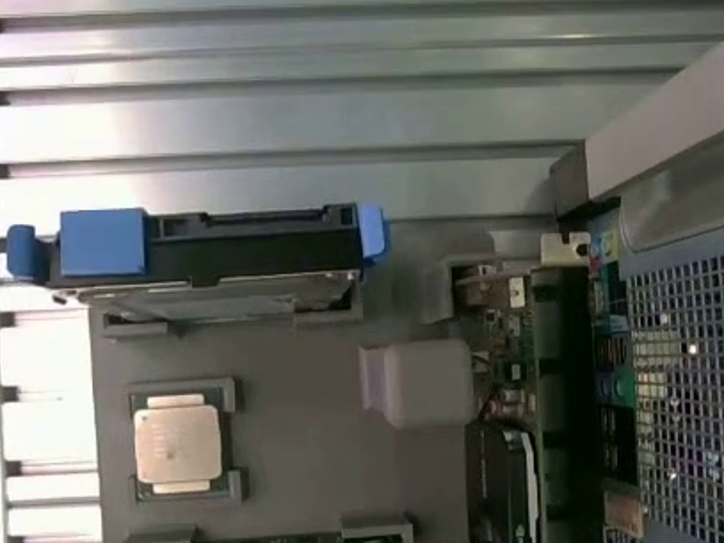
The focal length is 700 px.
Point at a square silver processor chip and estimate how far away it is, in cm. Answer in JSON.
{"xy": [176, 437], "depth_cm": 35.3}
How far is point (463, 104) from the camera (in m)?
0.384
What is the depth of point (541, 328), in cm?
37.9
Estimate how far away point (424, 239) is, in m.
0.379
